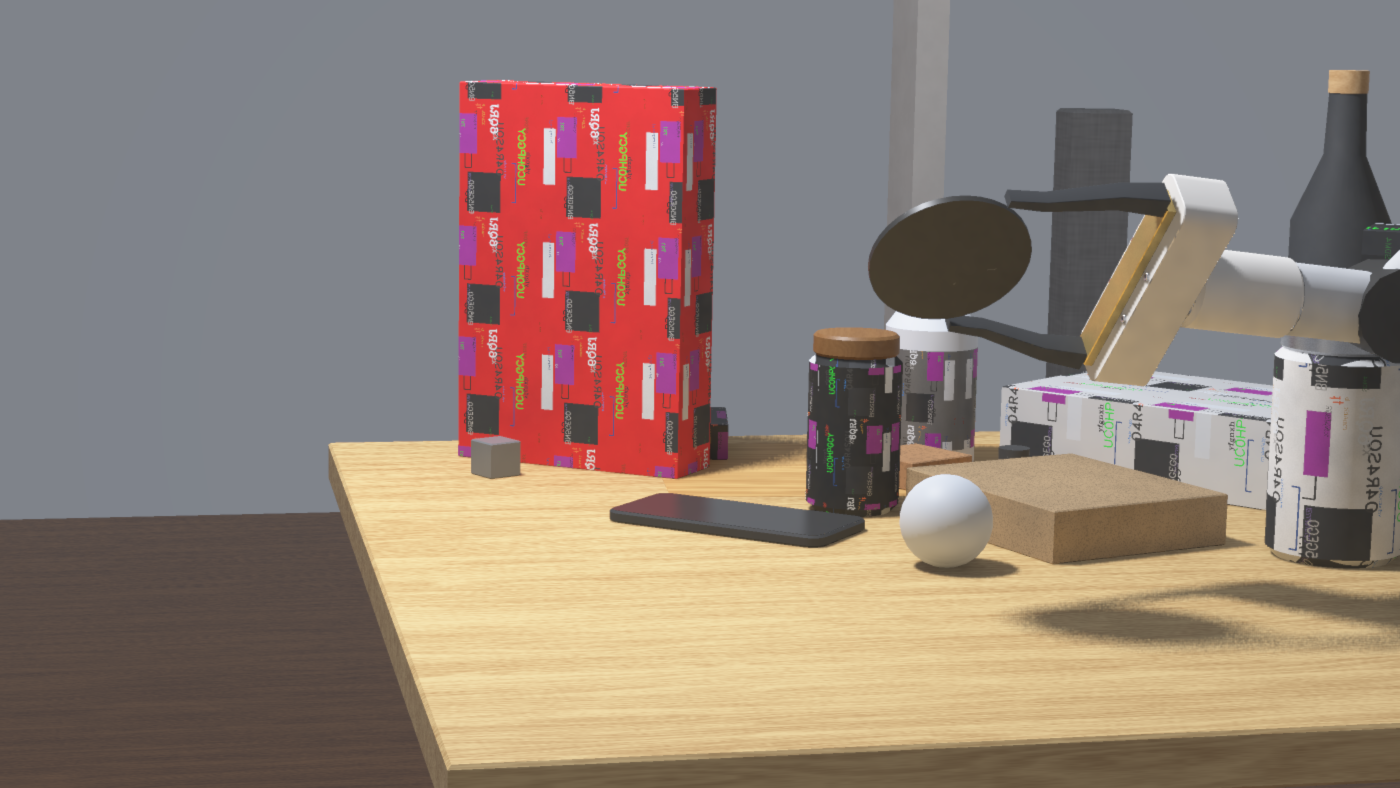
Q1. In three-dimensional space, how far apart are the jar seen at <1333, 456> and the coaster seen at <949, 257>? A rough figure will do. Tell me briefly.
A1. 1 foot or so.

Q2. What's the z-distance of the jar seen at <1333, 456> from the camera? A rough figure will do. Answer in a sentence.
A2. Its depth is about 5 feet.

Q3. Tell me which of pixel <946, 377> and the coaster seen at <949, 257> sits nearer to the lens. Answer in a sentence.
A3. The coaster seen at <949, 257> sits closer.

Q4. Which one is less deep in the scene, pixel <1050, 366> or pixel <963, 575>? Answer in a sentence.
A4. It's pixel <963, 575>.

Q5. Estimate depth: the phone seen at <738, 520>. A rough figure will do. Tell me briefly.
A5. About 5 feet.

